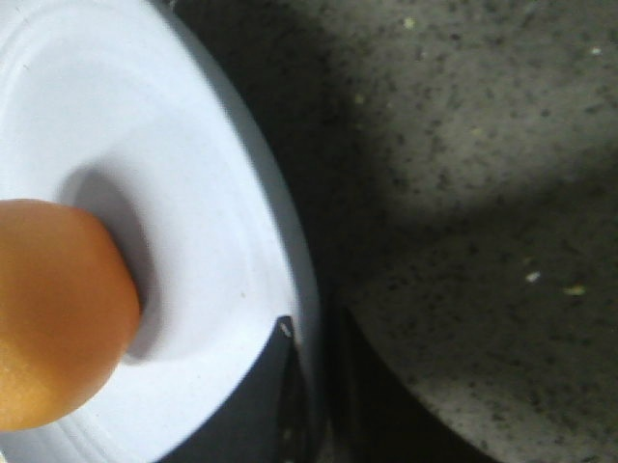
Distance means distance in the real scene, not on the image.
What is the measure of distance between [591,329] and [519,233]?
0.026 metres

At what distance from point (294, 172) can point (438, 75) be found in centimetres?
4.9

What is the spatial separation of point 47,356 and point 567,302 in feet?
0.440

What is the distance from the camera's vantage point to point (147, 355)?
17.5 cm

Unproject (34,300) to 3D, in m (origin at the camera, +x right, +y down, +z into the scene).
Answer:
(-0.075, 0.022, 0.133)

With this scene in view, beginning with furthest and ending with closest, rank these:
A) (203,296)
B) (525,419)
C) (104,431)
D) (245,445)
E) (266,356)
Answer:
(104,431) → (203,296) → (525,419) → (266,356) → (245,445)

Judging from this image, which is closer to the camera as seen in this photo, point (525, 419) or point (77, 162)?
point (525, 419)

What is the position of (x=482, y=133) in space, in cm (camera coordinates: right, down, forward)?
(4.1, -2.0, 11.2)

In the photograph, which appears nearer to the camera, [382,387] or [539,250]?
[382,387]

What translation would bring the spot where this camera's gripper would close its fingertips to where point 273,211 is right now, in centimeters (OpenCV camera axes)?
(-1.1, -3.4, 0.5)

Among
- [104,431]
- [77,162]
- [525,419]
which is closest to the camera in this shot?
[525,419]

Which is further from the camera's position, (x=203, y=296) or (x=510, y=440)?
(x=203, y=296)

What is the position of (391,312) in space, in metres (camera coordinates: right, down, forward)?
(0.024, 0.026, 0.133)

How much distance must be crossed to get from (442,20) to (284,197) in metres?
0.059

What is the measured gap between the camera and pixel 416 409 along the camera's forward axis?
0.240 ft

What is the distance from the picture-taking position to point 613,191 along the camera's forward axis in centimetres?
10.0

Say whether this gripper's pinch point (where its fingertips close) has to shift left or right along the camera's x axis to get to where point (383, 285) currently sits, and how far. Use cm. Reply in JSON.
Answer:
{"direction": "right", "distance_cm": 1.9}

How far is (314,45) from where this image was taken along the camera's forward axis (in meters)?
0.132

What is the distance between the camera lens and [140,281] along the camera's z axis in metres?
0.171

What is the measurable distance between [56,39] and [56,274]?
0.081 metres

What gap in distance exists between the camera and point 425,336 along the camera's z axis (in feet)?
0.424

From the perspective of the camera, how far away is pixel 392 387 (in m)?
0.081

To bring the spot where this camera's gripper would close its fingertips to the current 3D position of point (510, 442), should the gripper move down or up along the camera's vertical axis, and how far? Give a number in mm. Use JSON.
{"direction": "down", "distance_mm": 24}

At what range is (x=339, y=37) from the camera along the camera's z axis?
0.127 m

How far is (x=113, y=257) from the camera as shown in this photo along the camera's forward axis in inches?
6.45

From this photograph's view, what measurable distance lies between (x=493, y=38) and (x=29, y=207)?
140mm

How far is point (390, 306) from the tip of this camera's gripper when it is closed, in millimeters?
28
